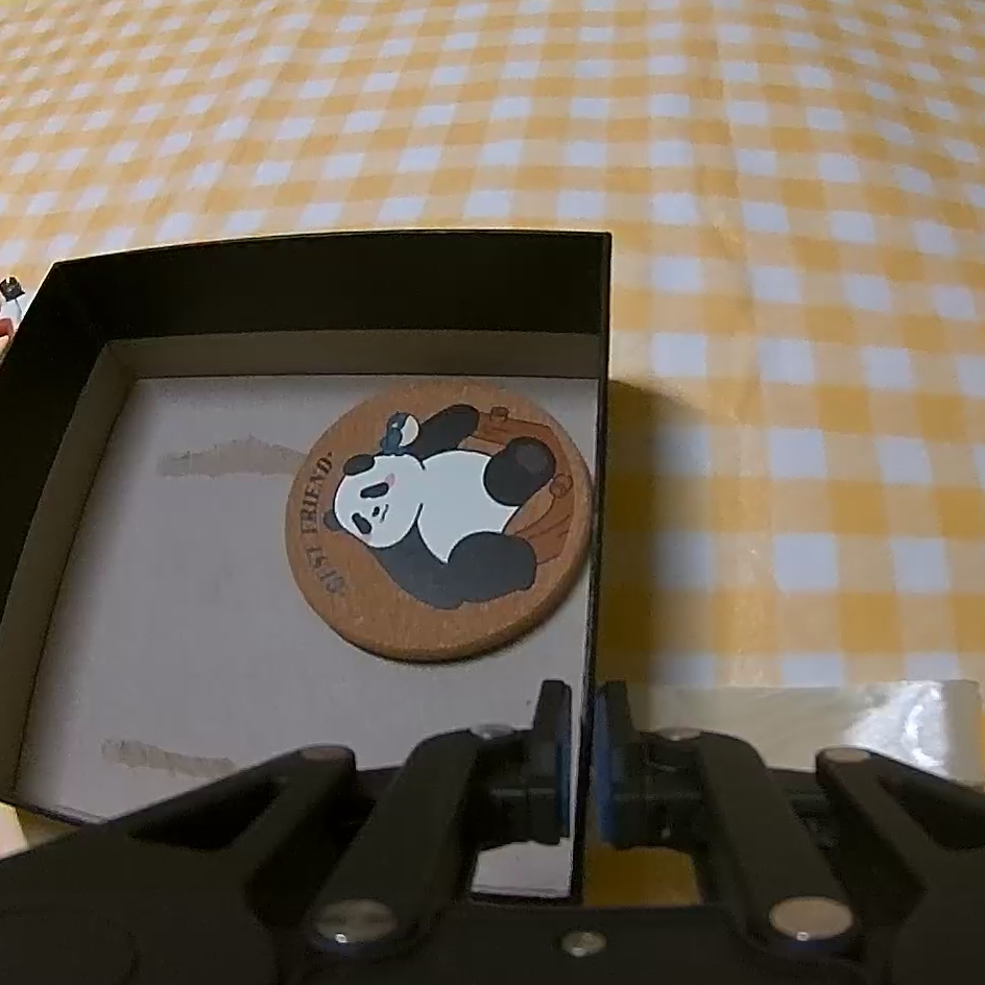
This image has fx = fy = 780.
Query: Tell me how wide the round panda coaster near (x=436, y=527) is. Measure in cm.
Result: around 9.9 centimetres
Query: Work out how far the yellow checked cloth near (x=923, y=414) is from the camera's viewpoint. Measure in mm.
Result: around 267 millimetres
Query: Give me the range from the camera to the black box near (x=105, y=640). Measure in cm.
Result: around 22.7 centimetres
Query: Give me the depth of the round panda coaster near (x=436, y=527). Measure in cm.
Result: around 23.6 centimetres
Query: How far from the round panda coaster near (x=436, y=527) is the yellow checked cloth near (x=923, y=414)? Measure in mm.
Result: around 178 millimetres
